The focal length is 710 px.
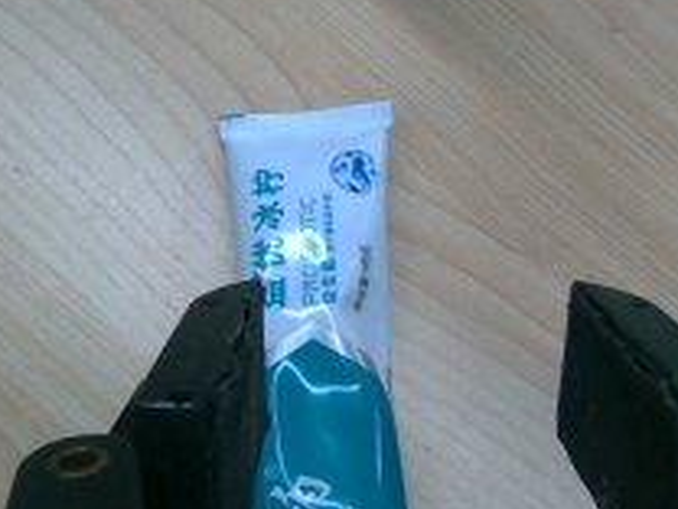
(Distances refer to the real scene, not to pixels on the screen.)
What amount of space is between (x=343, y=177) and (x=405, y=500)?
0.265 ft

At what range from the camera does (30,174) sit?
0.190 meters

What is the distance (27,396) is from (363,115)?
109mm

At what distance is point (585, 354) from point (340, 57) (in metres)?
0.143

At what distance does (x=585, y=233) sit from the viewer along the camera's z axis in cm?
19.9

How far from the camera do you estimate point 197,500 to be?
7.2 centimetres

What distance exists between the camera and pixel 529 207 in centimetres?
20.1

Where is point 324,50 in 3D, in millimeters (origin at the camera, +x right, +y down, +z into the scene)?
(-4, -60, 212)

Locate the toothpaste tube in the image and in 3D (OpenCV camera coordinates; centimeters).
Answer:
(324, 389), at (-0.3, 3.0, 15.7)

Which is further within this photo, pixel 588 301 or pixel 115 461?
pixel 588 301

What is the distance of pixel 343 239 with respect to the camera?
17.2 centimetres

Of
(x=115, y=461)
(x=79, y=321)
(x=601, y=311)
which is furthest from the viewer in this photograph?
(x=79, y=321)

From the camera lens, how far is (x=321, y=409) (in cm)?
15.5

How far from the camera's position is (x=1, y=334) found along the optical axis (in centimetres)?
17.4

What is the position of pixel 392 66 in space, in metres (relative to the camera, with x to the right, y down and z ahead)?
(0.016, -0.055, 0.212)

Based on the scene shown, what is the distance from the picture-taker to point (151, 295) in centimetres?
18.1

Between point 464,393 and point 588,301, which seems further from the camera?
point 464,393
